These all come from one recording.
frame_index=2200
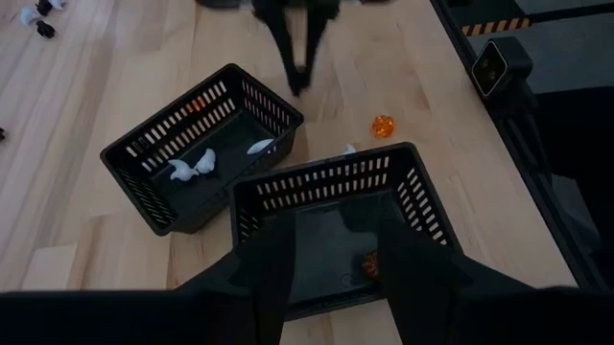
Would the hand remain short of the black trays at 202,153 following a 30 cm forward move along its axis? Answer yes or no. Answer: no
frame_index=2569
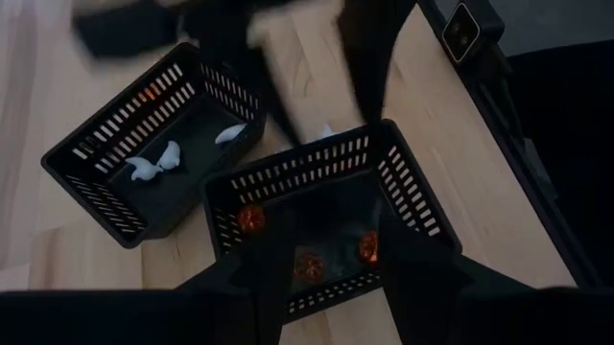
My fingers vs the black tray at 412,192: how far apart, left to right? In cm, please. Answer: 6.7 to the right
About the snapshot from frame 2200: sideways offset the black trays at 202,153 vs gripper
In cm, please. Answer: 12.4 to the left
